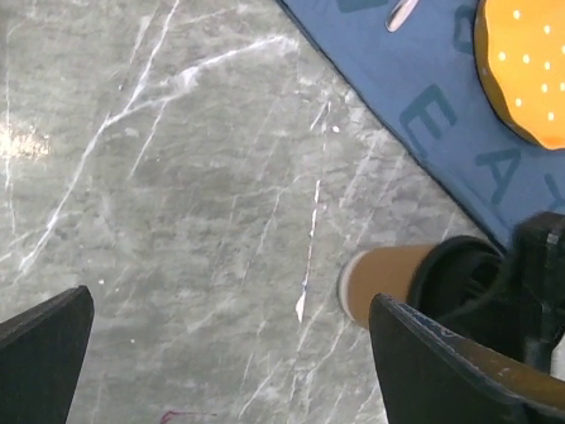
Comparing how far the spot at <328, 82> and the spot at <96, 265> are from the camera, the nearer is the spot at <96, 265>.
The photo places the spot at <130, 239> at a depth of 319 mm.
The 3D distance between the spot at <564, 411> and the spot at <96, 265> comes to 288 mm.
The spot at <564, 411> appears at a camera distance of 66 mm.
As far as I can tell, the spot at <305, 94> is 382 mm from the camera.
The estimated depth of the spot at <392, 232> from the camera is 417 mm.
